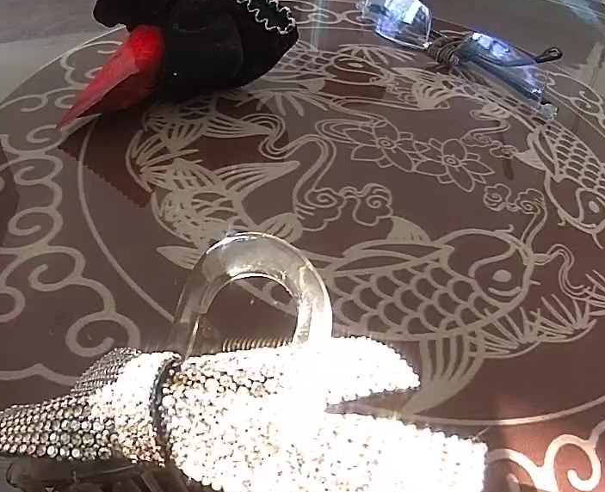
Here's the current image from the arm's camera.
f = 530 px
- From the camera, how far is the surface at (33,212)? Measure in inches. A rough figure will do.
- 6in
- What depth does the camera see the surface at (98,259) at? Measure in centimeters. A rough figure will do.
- 15cm
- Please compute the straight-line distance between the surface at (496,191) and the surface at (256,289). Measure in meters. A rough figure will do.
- 0.11m
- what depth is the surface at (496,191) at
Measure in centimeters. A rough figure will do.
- 20cm
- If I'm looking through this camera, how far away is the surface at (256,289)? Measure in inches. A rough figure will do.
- 6in
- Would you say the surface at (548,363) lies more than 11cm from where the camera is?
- yes
